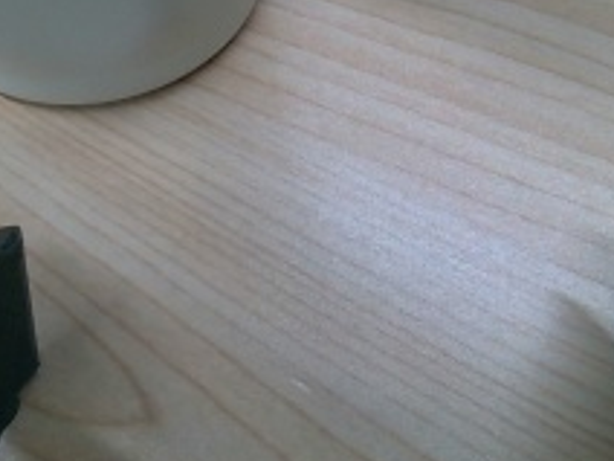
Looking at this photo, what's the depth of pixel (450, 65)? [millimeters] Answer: 129
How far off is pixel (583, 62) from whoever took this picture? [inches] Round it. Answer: 5
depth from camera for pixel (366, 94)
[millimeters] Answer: 125
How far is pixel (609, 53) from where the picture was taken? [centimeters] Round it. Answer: 13
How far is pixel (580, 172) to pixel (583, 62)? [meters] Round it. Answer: 0.03
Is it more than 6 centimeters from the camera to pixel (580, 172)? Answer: yes
